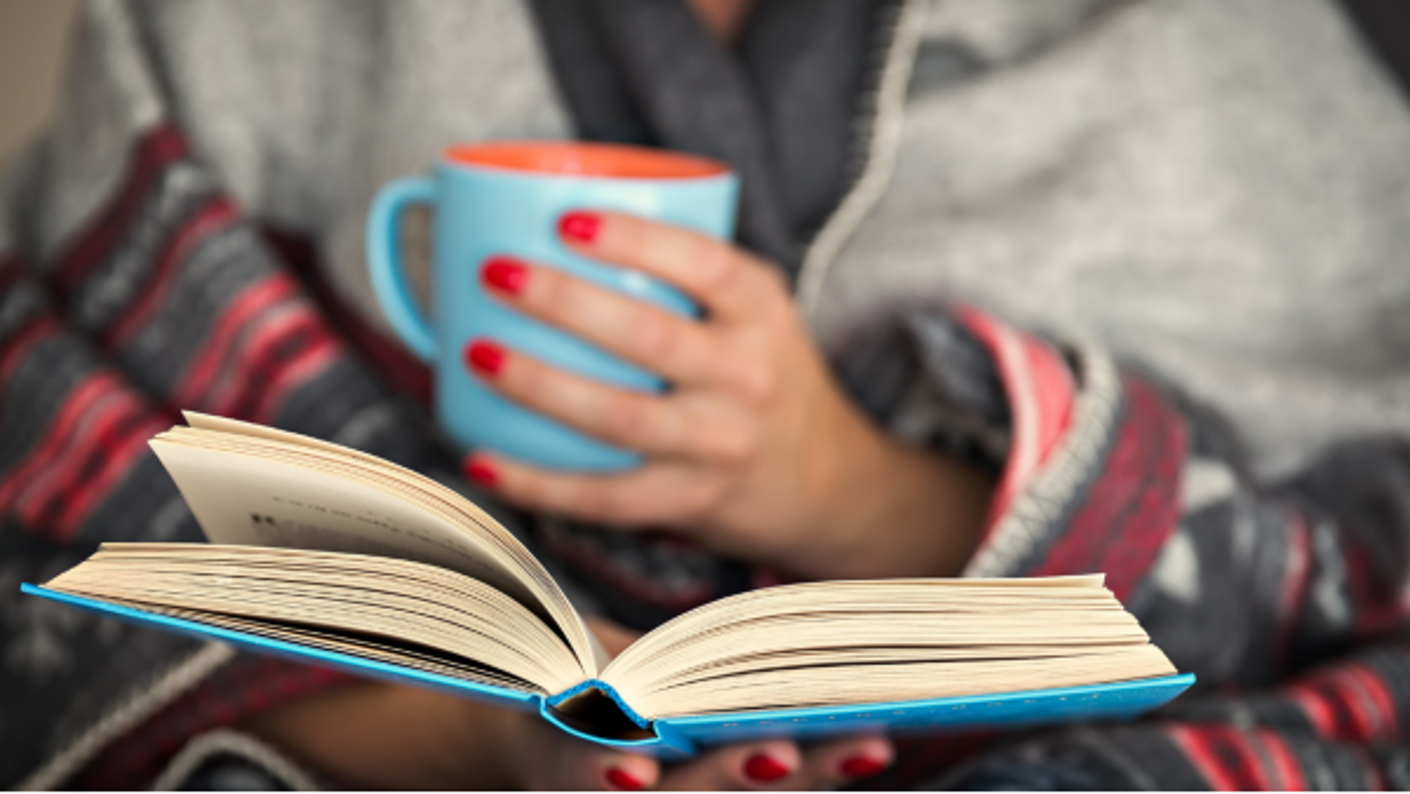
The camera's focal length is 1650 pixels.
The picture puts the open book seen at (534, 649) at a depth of 36 cm.
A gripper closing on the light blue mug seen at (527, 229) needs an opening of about 10 cm.
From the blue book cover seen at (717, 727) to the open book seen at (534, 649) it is 4 cm.
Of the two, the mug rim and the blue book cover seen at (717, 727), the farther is the mug rim.
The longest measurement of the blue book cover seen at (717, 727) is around 25 cm.
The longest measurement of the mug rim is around 10 cm.
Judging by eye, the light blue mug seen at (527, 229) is 48 cm from the camera.
